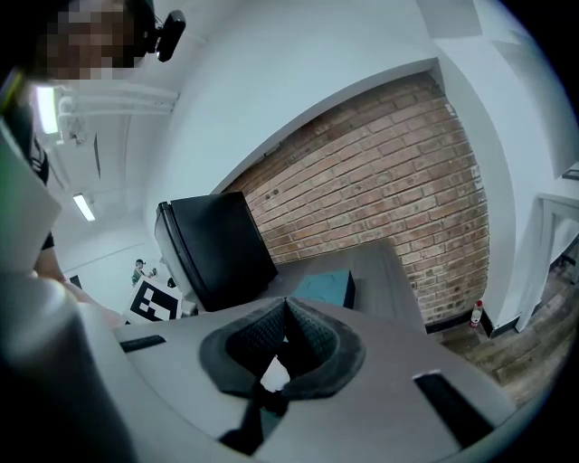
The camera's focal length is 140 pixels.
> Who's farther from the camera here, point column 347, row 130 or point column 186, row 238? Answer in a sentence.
Point column 347, row 130 is farther.
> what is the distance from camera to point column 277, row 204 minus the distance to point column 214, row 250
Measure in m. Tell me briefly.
Roughly 0.362 metres farther from the camera.
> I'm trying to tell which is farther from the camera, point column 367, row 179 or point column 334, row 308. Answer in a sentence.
Point column 367, row 179 is further away.
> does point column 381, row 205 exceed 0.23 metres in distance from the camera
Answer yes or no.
yes
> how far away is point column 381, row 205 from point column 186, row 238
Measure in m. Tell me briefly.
Approximately 0.797 metres.
